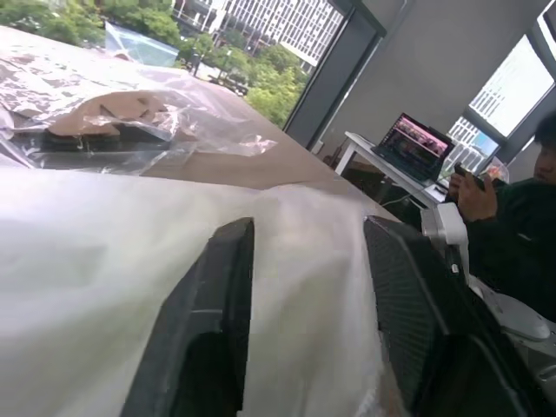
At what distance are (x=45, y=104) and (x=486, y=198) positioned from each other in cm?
99.7

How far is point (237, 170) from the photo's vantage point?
44.4 cm

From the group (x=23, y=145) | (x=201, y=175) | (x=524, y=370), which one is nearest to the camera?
(x=524, y=370)

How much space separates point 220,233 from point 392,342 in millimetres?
46

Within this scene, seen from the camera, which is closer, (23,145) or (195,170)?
(23,145)

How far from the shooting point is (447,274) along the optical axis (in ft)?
0.22

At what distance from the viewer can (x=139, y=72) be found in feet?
1.44

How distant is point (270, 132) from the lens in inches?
27.53

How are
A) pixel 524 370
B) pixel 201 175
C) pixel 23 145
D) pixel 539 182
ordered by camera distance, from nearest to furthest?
pixel 524 370 < pixel 23 145 < pixel 201 175 < pixel 539 182

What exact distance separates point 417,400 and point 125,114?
0.35 meters

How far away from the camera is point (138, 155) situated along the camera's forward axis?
336 mm

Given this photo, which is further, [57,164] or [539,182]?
[539,182]

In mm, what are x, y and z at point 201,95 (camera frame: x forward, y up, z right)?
(491, 167, -112)

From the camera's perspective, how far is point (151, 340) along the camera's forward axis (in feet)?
0.20

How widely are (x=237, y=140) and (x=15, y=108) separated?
0.27 metres

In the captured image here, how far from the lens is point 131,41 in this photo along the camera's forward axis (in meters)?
0.81

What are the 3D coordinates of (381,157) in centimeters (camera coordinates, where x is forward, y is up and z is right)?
(122.2, 19.3, 36.2)

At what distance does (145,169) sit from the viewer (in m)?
0.33

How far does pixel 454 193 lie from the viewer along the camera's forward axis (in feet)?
3.23

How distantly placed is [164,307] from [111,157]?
0.28 m

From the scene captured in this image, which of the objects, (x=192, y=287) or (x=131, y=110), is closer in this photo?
(x=192, y=287)

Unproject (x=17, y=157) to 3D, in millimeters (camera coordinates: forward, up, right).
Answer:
(248, 40, -191)

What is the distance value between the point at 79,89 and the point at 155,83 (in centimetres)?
11.8
